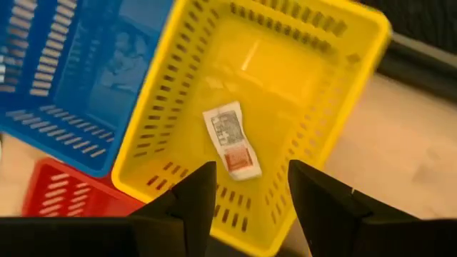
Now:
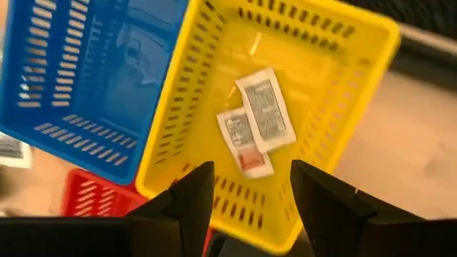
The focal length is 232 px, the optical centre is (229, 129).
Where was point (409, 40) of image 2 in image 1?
[398, 43]
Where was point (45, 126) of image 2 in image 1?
[19, 112]
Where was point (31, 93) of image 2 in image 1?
[7, 77]
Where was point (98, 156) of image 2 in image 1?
[73, 147]
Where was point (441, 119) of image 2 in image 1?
[429, 125]
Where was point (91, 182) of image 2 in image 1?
[63, 175]
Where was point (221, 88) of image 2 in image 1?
[210, 84]
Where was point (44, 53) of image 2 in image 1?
[25, 35]
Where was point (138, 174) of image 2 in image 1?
[114, 166]
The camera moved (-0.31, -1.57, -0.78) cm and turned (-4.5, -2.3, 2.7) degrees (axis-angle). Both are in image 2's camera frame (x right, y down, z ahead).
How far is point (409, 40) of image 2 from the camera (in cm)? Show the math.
Same point in image 1: (398, 43)
Lens distortion: small
With the camera's turn undone = (398, 43) rotated by (4.5, 2.3, -2.7) degrees = (414, 10)
Shift in y = 10 − 40 = -30 px
Pixels from centre = 10 − 129 = -119 px
Depth = (focal length × move down − pixels from centre × move ahead) / shift = (232 × (-1.57) − (-119) × (-0.78)) / (-30) = (-364.24 − 92.82) / (-30) = -457.06 / (-30) = 15.2 cm
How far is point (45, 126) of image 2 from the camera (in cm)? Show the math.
Same point in image 1: (19, 112)
Lens distortion: small
With the camera's turn undone = (19, 112) rotated by (4.5, 2.3, -2.7) degrees = (33, 104)
Shift in y = 104 − 126 = -22 px
Pixels from centre = 104 − 129 = -25 px
Depth = (focal length × move down − pixels from centre × move ahead) / shift = (232 × (-1.57) − (-25) × (-0.78)) / (-22) = (-364.24 − 19.5) / (-22) = -383.74 / (-22) = 17.4 cm
